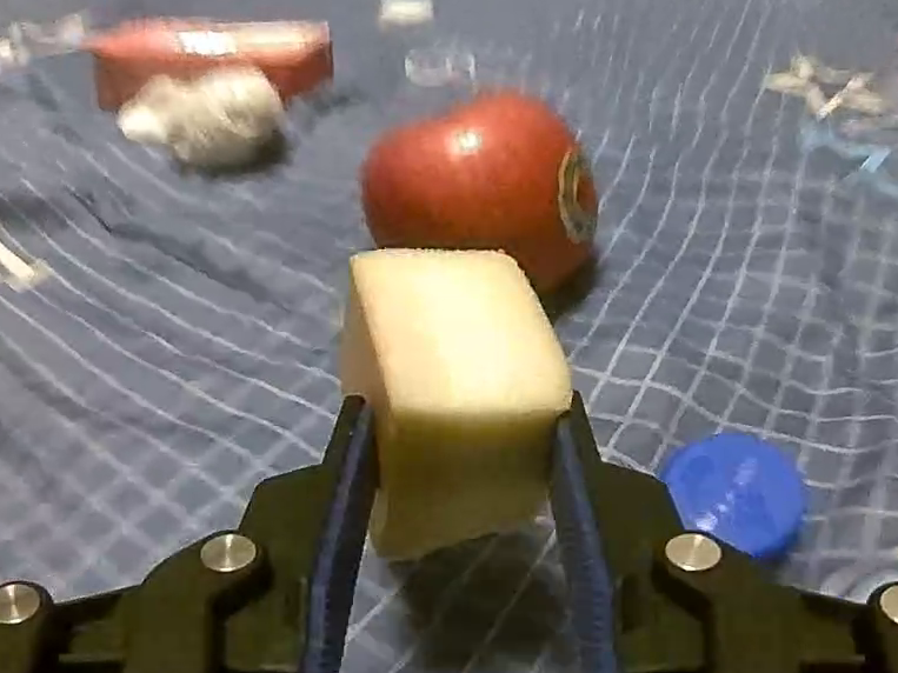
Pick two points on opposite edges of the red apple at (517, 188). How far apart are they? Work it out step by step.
True span ≈ 8.0 cm
Opposite edges: (372, 146), (596, 212)
Span in the image = sqrt((596 - 372)^2 + (212 - 146)^2) = 234 px
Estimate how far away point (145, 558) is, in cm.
16.0
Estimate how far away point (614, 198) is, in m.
0.288
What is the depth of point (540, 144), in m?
0.238
